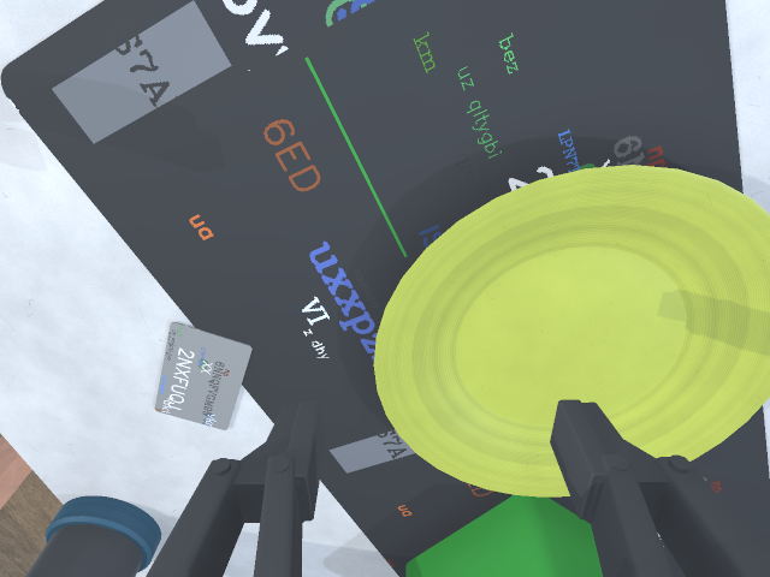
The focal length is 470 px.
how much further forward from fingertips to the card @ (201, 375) about 14.6 centimetres
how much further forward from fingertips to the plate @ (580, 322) about 13.7 centimetres
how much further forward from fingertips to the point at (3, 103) about 14.4 centimetres
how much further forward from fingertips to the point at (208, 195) about 14.2 centimetres
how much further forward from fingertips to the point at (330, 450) about 14.7 centimetres
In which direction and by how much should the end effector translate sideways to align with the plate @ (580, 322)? right by 10.3 centimetres
